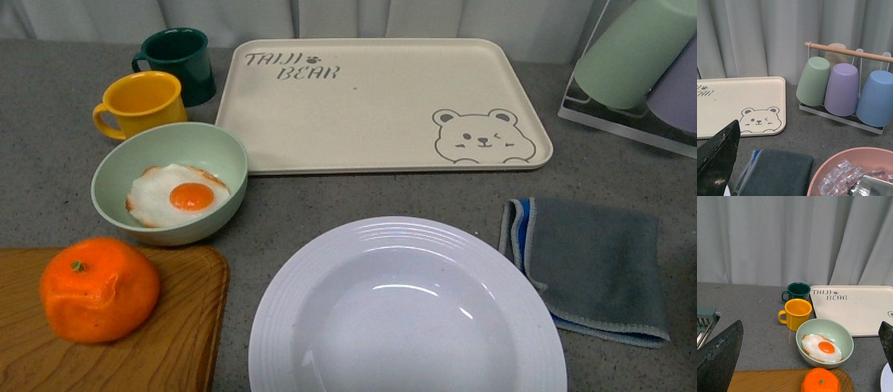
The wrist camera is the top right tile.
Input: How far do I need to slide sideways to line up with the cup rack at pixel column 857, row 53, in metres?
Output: right by 0.135 m
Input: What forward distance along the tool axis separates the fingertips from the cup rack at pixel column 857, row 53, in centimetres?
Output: about 37.5 cm
